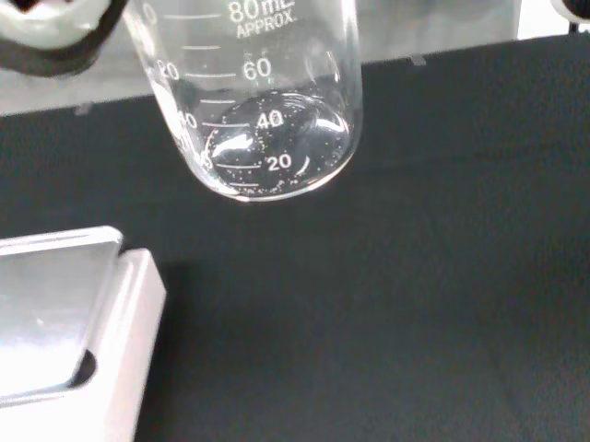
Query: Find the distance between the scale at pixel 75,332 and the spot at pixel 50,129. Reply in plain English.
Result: A string stretched from the scale at pixel 75,332 to the spot at pixel 50,129 would measure 54.4 centimeters.
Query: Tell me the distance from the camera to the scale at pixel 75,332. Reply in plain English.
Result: Relative to the camera, the scale at pixel 75,332 sits at a depth of 36.9 centimeters.
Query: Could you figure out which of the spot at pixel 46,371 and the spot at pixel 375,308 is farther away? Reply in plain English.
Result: Given the spot at pixel 46,371 and the spot at pixel 375,308, the farther one from the lens is the spot at pixel 375,308.
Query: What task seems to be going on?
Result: Handling a beaker of liquid
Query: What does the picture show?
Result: A clear graduated beaker with a little bubbly liquid is above a black surface, with a white device with a metal plate at the lower left.
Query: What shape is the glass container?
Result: It is roughly cylindrical with a rounded bottom edge.
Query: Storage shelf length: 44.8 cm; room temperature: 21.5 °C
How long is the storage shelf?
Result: 44.8 cm
